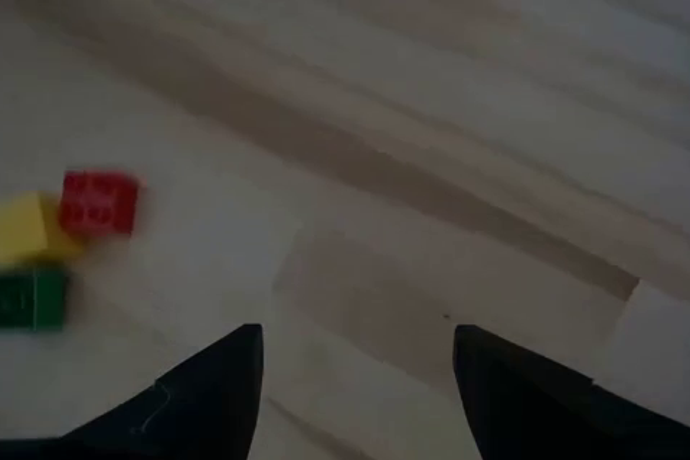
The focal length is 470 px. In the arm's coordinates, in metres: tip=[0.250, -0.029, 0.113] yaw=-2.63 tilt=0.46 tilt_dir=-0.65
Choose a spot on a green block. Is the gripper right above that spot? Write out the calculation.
Green block: pixel (23, 290)
Spot straight below the gripper: (390, 314)
Gap right in the picture: about -0.188 m
Gap up in the picture: about 0.012 m
Picture right, in the arm's axes = (cos(yaw), sin(yaw)) = (cos(-2.63), sin(-2.63)) = (-0.872, -0.490)
Picture up, in the arm's axes = (-sin(yaw), cos(yaw)) = (0.490, -0.872)
Move = gap right * picture right + gap up * picture up = -0.188 * (-0.872, -0.490) + 0.012 * (0.490, -0.872) = (0.170, 0.082) m
Goal = tip + move = (0.250, -0.029) + (0.170, 0.082) = (0.420, 0.053) m
Length of the move = sqrt(0.170^2 + 0.082^2) = 0.189 m
Lined up (within 0.02 m)? 0.189 >= 0.02, so no
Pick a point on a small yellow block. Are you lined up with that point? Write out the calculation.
Small yellow block: pixel (30, 238)
Spot straight below the gripper: (390, 314)
Gap right in the picture: about -0.178 m
Gap up in the picture: about 0.038 m
Picture right, in the arm's axes = (cos(yaw), sin(yaw)) = (cos(-2.63), sin(-2.63)) = (-0.872, -0.490)
Picture up, in the arm's axes = (-sin(yaw), cos(yaw)) = (0.490, -0.872)
Move = gap right * picture right + gap up * picture up = -0.178 * (-0.872, -0.490) + 0.038 * (0.490, -0.872) = (0.174, 0.054) m
Goal = tip + move = (0.250, -0.029) + (0.174, 0.054) = (0.424, 0.025) m
Length of the move = sqrt(0.174^2 + 0.054^2) = 0.182 m
Lined up (within 0.02 m)? 0.182 >= 0.02, so no
